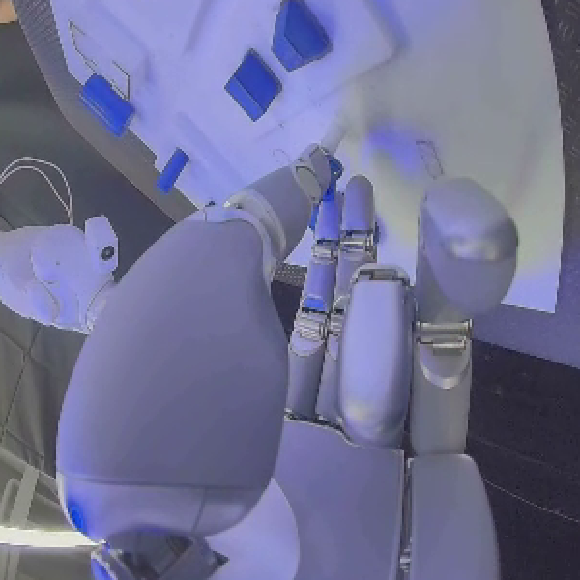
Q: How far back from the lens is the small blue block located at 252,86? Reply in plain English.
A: In camera coordinates, the small blue block located at 252,86 has a depth of 11.4 cm.
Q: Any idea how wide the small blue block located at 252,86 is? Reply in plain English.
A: The small blue block located at 252,86 is approximately 2.1 cm in width.
